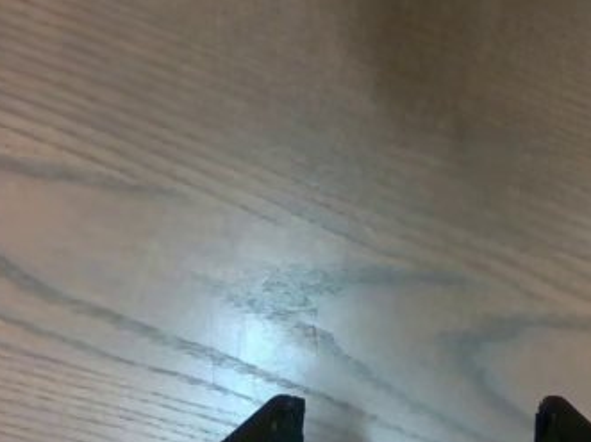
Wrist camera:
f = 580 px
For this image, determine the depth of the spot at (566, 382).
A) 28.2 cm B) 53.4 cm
A) 28.2 cm
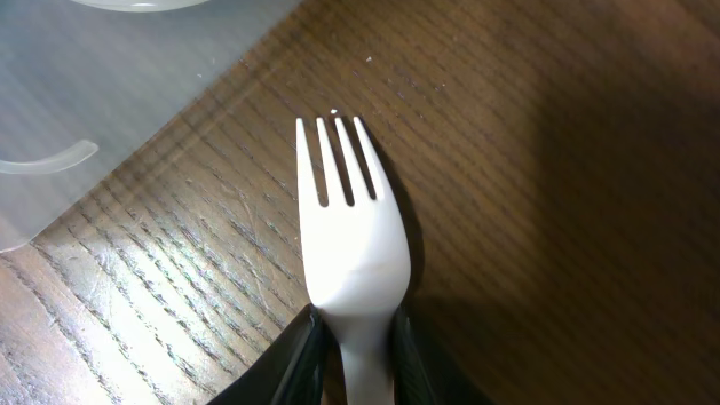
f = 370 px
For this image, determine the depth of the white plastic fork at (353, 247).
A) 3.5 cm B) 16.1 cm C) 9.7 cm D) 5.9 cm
C) 9.7 cm
